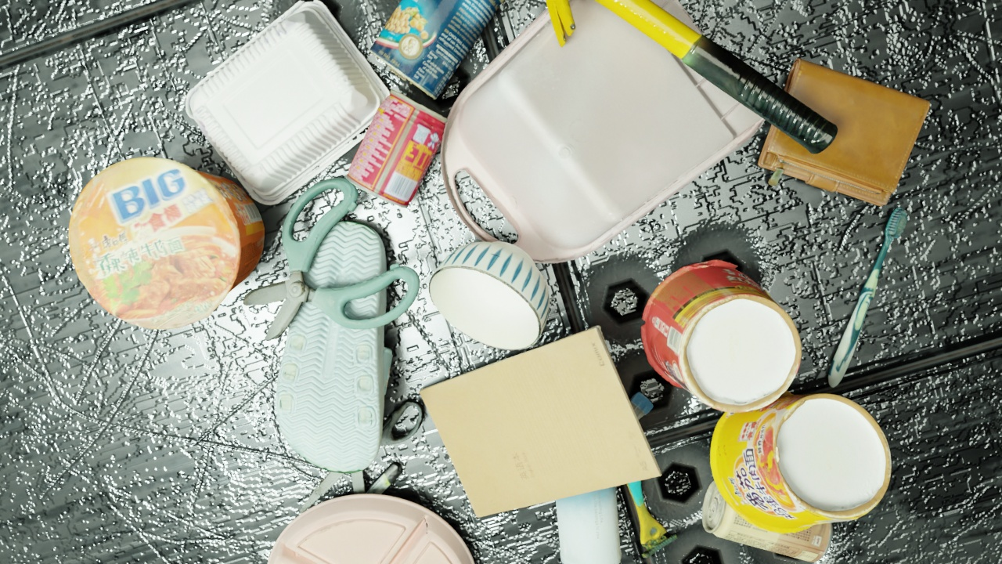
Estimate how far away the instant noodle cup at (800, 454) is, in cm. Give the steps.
Edges: (709, 462), (890, 462)
True size across the view ≈ 17.0 cm
Size in the image = 890 - 709 = 181 px
Focal length ≈ 720 px
Depth = focal length * true size / size in the image = 720 * 17.0 / 181 = 67.6 cm
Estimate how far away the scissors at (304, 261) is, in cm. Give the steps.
Edges: (342, 178), (267, 338)
True size across the view ≈ 16.8 cm
Size in the image = sqrt((342 - 267)^2 + (338 - 178)^2) = 177 px
Depth = focal length * true size / size in the image = 720 * 16.8 / 177 = 68.3 cm
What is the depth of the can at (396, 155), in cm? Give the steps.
Edges: (420, 104), (374, 194)
True size across the view ≈ 9.5 cm
Size in the image = sqrt((420 - 374)^2 + (194 - 104)^2) = 101 px
Depth = focal length * true size / size in the image = 720 * 9.5 / 101 = 67.7 cm
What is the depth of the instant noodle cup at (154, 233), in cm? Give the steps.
Edges: (69, 243), (264, 243)
True size across the view ≈ 18.3 cm
Size in the image = 264 - 69 = 195 px
Depth = focal length * true size / size in the image = 720 * 18.3 / 195 = 67.6 cm
